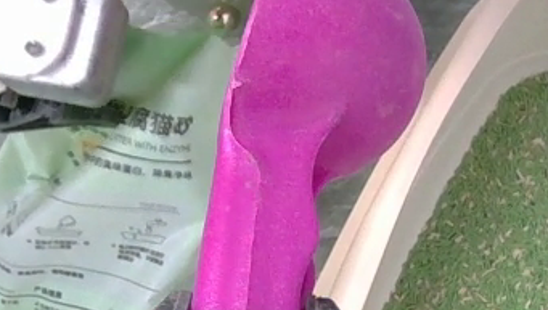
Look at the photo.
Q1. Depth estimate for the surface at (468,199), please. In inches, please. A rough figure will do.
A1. The distance between the lens and the surface at (468,199) is 18 inches.

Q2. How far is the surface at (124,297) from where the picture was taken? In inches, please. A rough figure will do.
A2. Looking through the camera, the surface at (124,297) is about 16 inches away.

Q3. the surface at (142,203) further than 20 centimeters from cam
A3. Yep

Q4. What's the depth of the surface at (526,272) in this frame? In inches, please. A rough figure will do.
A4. The surface at (526,272) has a depth from the camera of 17 inches.

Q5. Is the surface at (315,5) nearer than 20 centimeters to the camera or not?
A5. Yep

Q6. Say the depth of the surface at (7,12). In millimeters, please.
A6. The surface at (7,12) is at a depth of 259 millimeters.

